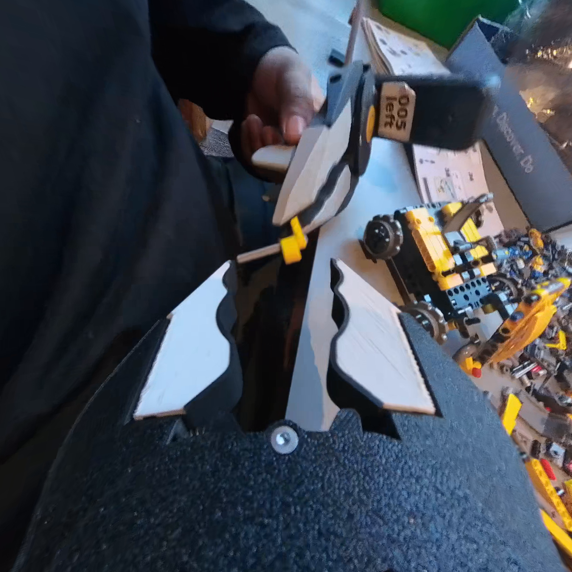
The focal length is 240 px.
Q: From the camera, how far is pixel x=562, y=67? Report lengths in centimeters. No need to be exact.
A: 32
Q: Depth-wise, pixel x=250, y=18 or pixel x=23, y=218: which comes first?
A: pixel x=23, y=218
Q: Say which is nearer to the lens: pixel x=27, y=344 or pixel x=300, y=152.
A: pixel x=27, y=344
